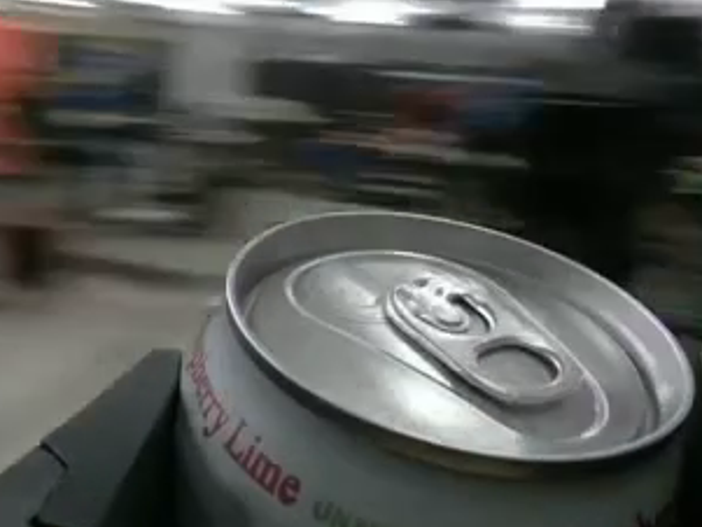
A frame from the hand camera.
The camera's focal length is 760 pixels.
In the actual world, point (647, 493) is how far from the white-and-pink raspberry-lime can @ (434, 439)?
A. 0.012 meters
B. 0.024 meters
B
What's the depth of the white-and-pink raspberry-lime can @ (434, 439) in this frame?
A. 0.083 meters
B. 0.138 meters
A
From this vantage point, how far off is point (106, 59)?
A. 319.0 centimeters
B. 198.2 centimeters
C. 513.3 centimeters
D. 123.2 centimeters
C
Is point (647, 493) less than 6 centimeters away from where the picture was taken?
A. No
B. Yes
A
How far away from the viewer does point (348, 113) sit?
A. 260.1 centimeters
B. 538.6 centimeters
B
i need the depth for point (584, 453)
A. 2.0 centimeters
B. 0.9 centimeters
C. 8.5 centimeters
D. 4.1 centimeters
C
